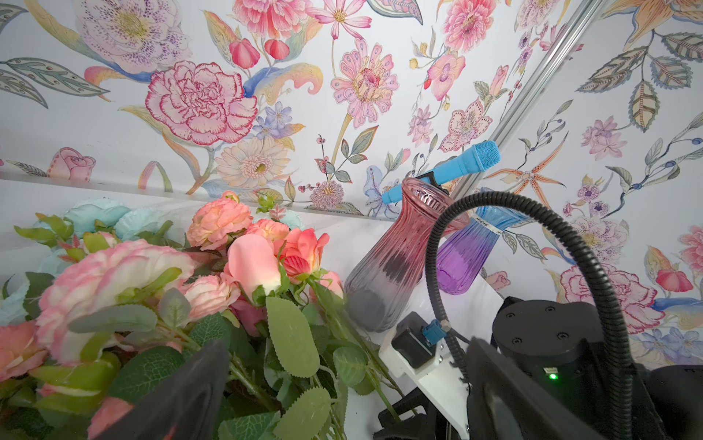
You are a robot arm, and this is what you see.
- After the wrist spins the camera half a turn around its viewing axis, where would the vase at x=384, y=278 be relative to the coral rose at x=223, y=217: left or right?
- left
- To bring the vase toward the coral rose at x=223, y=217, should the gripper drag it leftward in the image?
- yes
